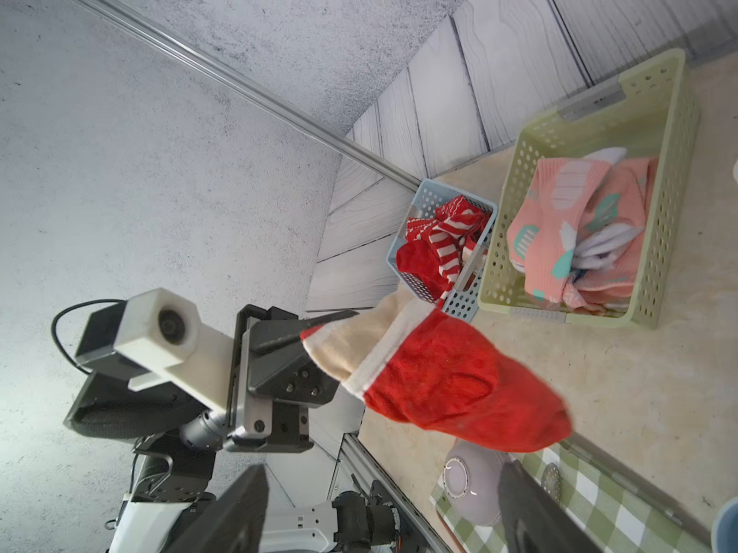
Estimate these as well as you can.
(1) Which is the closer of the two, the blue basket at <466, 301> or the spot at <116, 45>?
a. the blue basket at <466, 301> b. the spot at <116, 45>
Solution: a.
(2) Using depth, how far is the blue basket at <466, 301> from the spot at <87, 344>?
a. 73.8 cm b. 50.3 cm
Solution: b.
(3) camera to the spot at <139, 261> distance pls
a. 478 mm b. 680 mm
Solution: b.
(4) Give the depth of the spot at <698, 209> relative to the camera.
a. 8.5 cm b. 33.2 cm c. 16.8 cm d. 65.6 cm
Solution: b.
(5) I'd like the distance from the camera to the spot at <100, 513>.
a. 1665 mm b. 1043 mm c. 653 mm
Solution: c.
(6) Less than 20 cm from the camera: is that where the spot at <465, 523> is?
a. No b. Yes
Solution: a.
